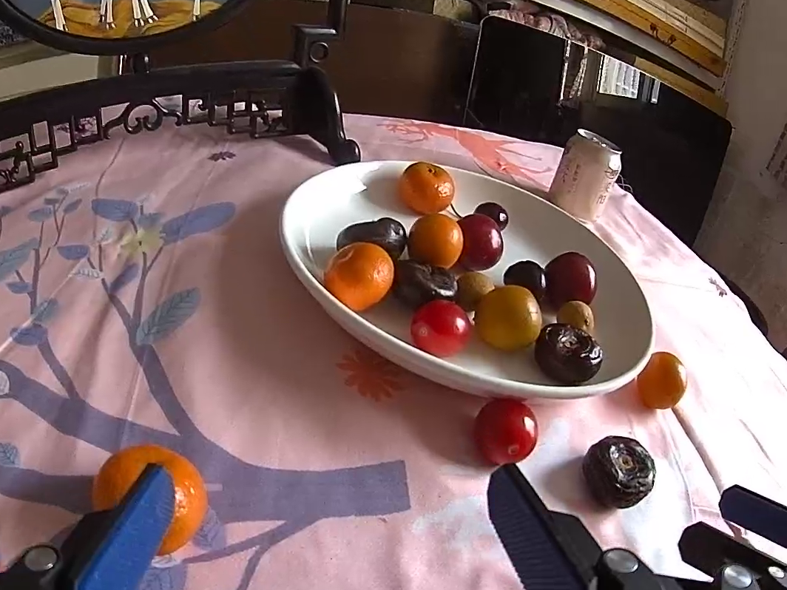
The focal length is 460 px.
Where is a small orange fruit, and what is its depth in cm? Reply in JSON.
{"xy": [433, 240], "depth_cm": 26.1}
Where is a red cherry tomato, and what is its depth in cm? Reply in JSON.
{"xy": [507, 427], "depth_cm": 18.8}
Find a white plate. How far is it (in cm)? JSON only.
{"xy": [339, 197], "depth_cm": 32.5}
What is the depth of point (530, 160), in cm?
54.3
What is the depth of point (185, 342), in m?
0.226
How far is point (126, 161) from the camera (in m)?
0.381
